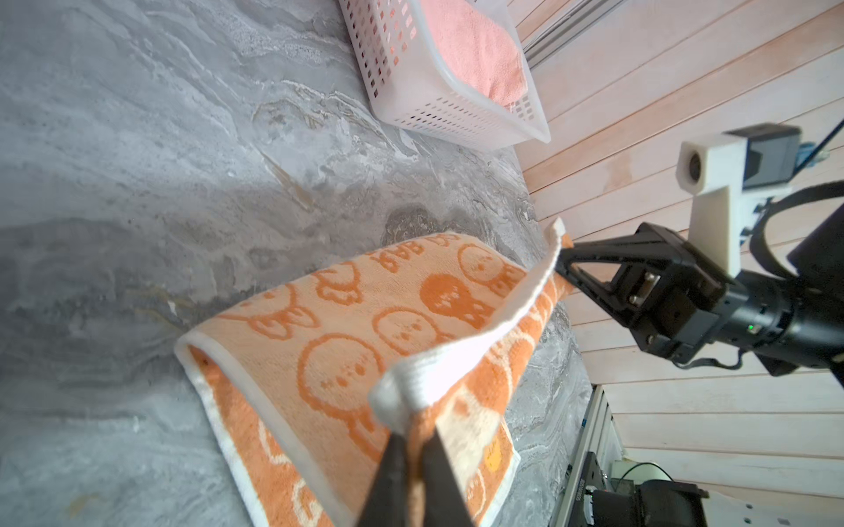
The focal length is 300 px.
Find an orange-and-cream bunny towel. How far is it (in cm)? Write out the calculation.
Pixel: (370, 330)
Opposite edges: (205, 407), (522, 372)
Apparent span = √((522 - 205)² + (407 - 372)²) = 319 px
True span ≈ 16.7 cm
Depth = focal length · true span / apparent span = 300 · 16.7 / 319 = 15.7 cm
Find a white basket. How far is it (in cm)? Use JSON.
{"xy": [420, 99], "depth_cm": 28.2}
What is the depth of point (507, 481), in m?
0.332
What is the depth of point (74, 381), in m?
0.127
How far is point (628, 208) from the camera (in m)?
0.632
